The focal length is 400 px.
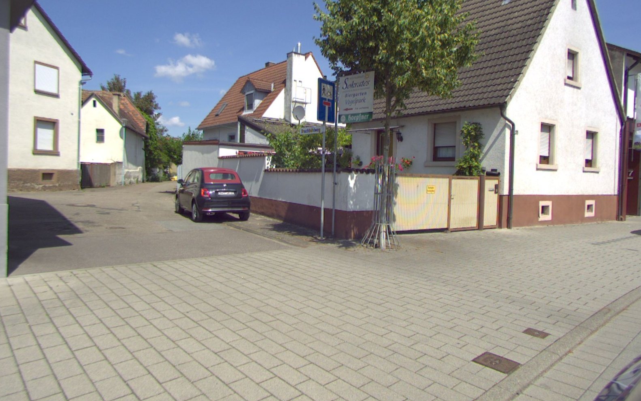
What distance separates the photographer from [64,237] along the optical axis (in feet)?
25.5

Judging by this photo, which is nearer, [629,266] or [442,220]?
[629,266]

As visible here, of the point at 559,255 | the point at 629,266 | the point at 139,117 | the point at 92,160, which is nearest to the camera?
the point at 629,266

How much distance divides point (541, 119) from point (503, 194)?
2.85 metres

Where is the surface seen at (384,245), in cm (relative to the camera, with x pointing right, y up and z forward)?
(130, -88, 840)

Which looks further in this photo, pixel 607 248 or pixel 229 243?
pixel 607 248

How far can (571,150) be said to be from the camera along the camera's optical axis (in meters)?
14.1

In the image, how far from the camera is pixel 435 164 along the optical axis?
45.0ft

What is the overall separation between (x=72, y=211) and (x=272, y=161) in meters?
6.10

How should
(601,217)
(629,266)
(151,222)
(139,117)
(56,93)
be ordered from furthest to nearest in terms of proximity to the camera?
1. (139,117)
2. (56,93)
3. (601,217)
4. (151,222)
5. (629,266)

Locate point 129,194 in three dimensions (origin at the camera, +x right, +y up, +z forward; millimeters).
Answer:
(-9560, 276, 19668)

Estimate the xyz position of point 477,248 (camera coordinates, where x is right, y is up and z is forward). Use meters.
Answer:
(3.28, -0.95, 8.68)

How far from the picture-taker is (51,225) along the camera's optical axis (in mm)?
9137

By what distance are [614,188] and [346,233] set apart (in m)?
12.9

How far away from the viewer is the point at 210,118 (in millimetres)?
30357

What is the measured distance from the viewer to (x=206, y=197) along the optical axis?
35.8 feet

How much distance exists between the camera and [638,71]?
56.0 feet

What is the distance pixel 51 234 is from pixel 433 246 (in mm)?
7927

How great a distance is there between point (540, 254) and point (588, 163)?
8682 millimetres

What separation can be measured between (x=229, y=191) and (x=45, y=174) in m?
14.1

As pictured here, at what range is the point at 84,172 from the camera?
81.8ft

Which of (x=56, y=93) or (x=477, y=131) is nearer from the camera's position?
(x=477, y=131)

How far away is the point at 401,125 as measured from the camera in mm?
14687
